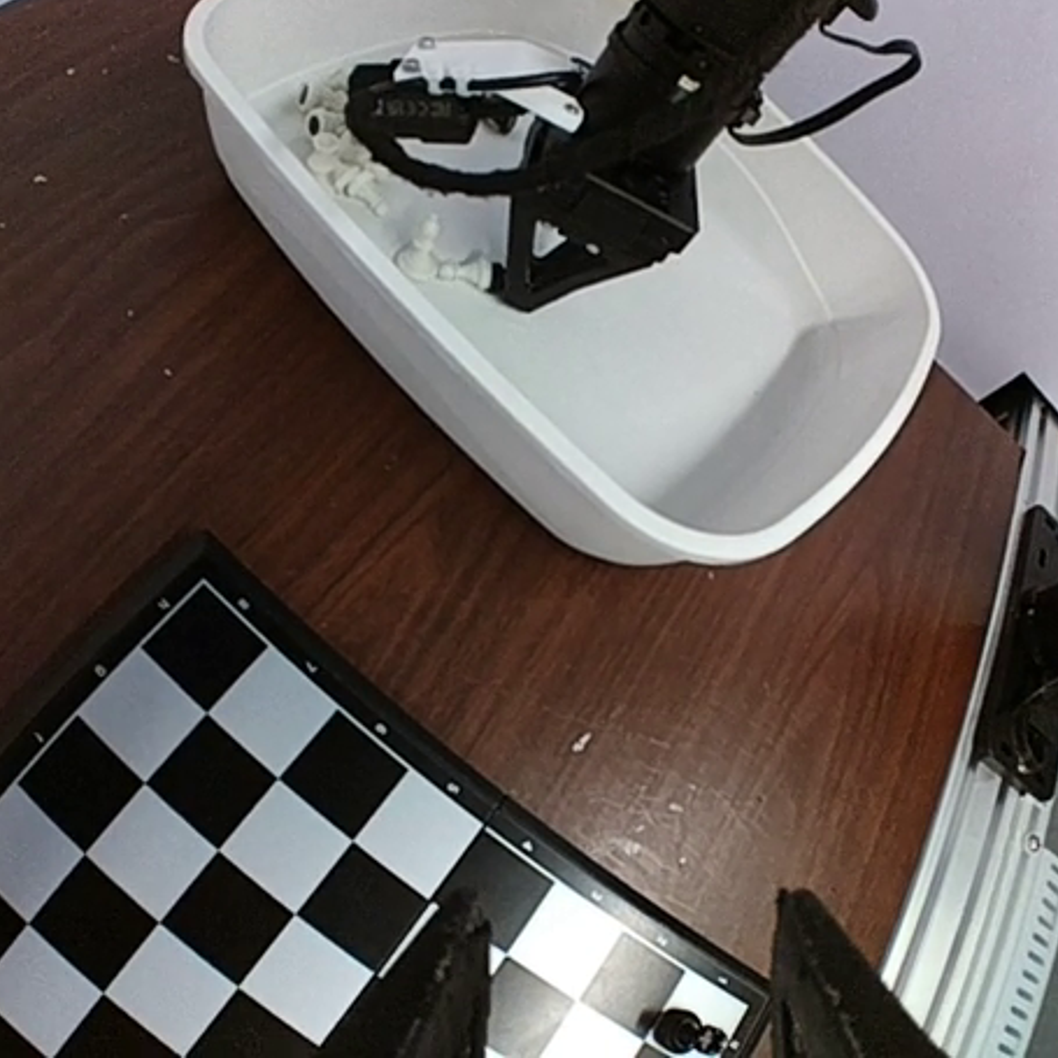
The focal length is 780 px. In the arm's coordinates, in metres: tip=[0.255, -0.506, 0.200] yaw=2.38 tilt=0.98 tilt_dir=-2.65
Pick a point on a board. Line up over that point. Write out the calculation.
Board: pixel (203, 849)
Spot straight below the gripper: (403, 901)
Gap right in the image ≈ -0.069 m
Gap up in the image ≈ 0.007 m
Image right, in the arm's axes = (cos(yaw), sin(yaw)) = (cos(2.38), sin(2.38)) = (-0.724, 0.690)
Image up, in the arm's axes = (-sin(yaw), cos(yaw)) = (-0.690, -0.724)
Move = gap right · image right + gap up · image up = -0.069 · (-0.724, 0.690) + 0.007 · (-0.690, -0.724) = (0.045, -0.053) m
New position = tip + move = (0.255, -0.506) + (0.045, -0.053) = (0.300, -0.559) m
Length of the move = √(0.045² + (-0.053)²) = 0.070 m
Already lined up (within 0.02 m)? 0.070 ≥ 0.02, so no
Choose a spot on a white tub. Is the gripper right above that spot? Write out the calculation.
White tub: pixel (689, 408)
Spot straight below the gripper: (403, 901)
Gap right in the image ≈ 0.112 m
Gap up in the image ≈ 0.233 m
Image right, in the arm's axes = (cos(yaw), sin(yaw)) = (cos(2.38), sin(2.38)) = (-0.724, 0.690)
Image up, in the arm's axes = (-sin(yaw), cos(yaw)) = (-0.690, -0.724)
Move = gap right · image right + gap up · image up = 0.112 · (-0.724, 0.690) + 0.233 · (-0.690, -0.724) = (-0.242, -0.091) m
New position = tip + move = (0.255, -0.506) + (-0.242, -0.091) = (0.013, -0.597) m
Length of the move = √((-0.242)² + (-0.091)²) = 0.259 m
Lined up (within 0.02 m)? 0.259 ≥ 0.02, so no
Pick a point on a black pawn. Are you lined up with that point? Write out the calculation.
Black pawn: pixel (675, 1028)
Spot straight below the gripper: (403, 901)
Gap right in the image ≈ 0.097 m
Gap up in the image ≈ -0.045 m
Image right, in the arm's axes = (cos(yaw), sin(yaw)) = (cos(2.38), sin(2.38)) = (-0.724, 0.690)
Image up, in the arm's axes = (-sin(yaw), cos(yaw)) = (-0.690, -0.724)
Move = gap right · image right + gap up · image up = 0.097 · (-0.724, 0.690) + (-0.045) · (-0.690, -0.724) = (-0.039, 0.100) m
New position = tip + move = (0.255, -0.506) + (-0.039, 0.100) = (0.216, -0.406) m
Length of the move = √((-0.039)² + 0.100²) = 0.107 m
Lined up (within 0.02 m)? 0.107 ≥ 0.02, so no
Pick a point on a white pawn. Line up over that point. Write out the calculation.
White pawn: pixel (422, 254)
Spot straight below the gripper: (403, 901)
Gap right in the image ≈ -0.031 m (as if seen from straight overhead; perspective puts the point's pixel right of the landing spot)
Gap up in the image ≈ 0.273 m
Image right, in the arm's axes = (cos(yaw), sin(yaw)) = (cos(2.38), sin(2.38)) = (-0.724, 0.690)
Image up, in the arm's axes = (-sin(yaw), cos(yaw)) = (-0.690, -0.724)
Move = gap right · image right + gap up · image up = -0.031 · (-0.724, 0.690) + 0.273 · (-0.690, -0.724) = (-0.166, -0.219) m
New position = tip + move = (0.255, -0.506) + (-0.166, -0.219) = (0.089, -0.725) m
Length of the move = √((-0.166)² + (-0.219)²) = 0.275 m
Already lined up (within 0.02 m)? 0.275 ≥ 0.02, so no
